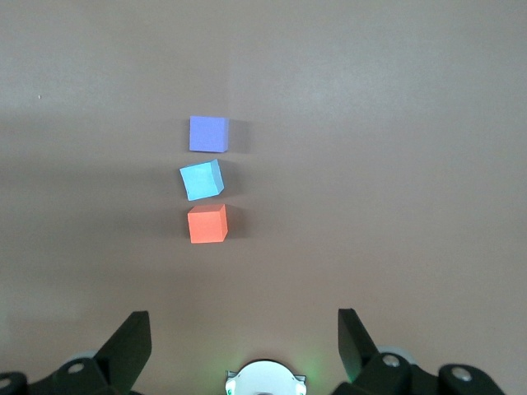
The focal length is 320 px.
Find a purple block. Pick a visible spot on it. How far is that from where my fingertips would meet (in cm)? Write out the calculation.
Where the fingertips would meet: pixel (244, 314), depth ~ 16.4 cm
Purple block: pixel (207, 133), depth ~ 55.4 cm
Forward = object depth - fingertip depth = 55.4 - 16.4 = 39.0 cm
Right of the fingertips ~ -8.9 cm
Down from the fingertips ~ -17.3 cm
Total distance = sqrt(forward**2 + right**2 + down**2) = sqrt(39.0**2 + (-8.9)**2 + (-17.3)**2) = 43.6 cm
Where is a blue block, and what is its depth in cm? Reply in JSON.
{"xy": [202, 179], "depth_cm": 57.6}
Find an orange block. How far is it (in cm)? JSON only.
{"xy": [207, 224], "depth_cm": 59.9}
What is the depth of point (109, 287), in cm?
71.2
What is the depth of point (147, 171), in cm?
64.2
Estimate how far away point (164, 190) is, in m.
0.650
